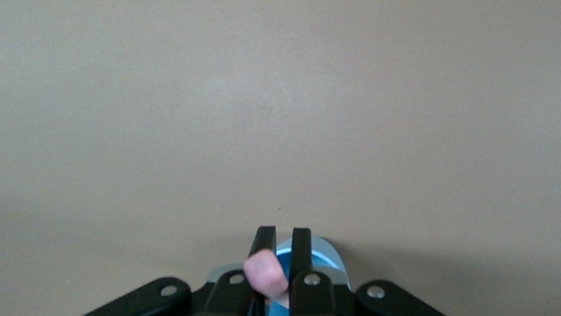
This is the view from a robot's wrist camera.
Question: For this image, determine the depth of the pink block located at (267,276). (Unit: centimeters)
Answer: 12.1 centimeters

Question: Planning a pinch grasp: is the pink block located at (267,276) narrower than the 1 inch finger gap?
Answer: Yes

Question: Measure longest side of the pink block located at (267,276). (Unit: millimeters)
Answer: 18 millimeters

